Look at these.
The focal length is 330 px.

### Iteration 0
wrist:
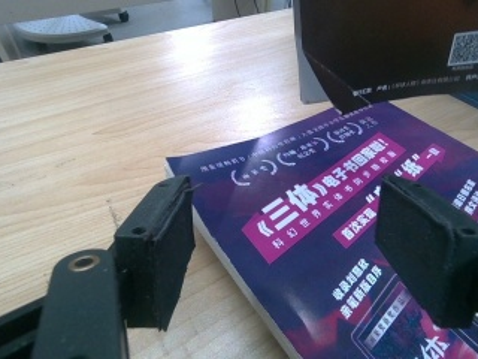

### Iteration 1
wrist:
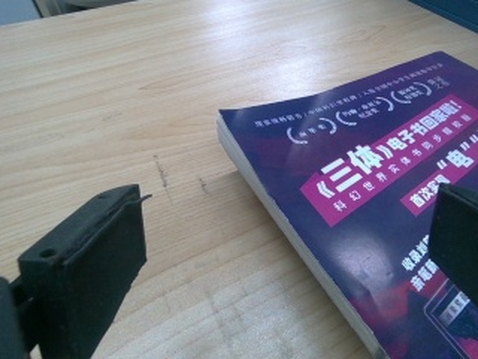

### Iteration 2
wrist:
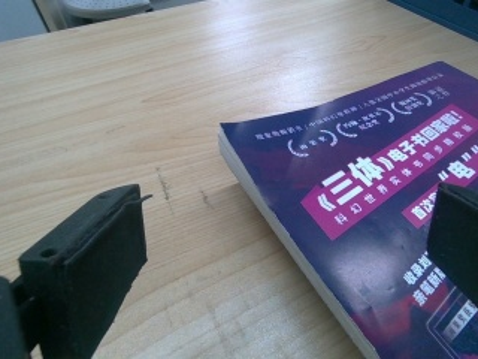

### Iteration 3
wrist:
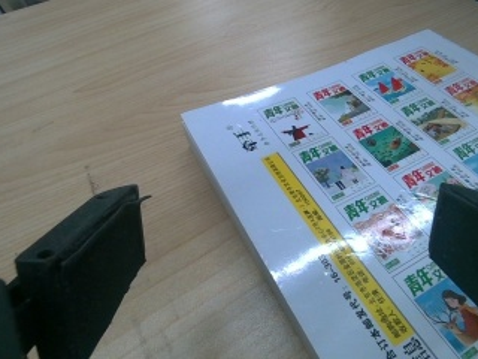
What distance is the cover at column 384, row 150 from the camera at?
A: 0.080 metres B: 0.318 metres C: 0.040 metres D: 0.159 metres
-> D
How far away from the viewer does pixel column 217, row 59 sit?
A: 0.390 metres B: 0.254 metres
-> B
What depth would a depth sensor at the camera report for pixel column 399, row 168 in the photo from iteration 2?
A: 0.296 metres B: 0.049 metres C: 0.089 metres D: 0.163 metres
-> D
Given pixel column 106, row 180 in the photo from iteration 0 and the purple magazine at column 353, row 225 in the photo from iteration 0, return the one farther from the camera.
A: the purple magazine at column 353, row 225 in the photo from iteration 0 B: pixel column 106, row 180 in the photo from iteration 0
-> B
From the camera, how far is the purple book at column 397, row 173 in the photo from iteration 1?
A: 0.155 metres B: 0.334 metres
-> A
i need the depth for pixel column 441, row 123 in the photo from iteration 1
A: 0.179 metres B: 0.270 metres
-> A
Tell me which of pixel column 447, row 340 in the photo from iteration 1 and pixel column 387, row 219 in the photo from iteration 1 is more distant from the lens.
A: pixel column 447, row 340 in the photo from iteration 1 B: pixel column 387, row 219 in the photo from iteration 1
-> B
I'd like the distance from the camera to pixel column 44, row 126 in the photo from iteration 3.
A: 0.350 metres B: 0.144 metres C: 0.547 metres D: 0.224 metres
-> D
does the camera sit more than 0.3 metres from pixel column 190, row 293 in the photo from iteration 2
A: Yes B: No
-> B
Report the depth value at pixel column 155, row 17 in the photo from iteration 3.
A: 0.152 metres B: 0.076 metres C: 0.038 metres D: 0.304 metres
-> D
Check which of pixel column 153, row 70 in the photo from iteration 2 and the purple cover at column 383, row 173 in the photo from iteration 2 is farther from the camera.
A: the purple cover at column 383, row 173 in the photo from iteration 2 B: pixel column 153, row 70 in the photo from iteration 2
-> B
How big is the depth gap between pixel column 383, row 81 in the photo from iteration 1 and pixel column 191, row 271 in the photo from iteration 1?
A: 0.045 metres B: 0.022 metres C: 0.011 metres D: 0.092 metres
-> A
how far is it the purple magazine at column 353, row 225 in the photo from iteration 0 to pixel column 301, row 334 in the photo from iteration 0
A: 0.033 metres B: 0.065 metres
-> B
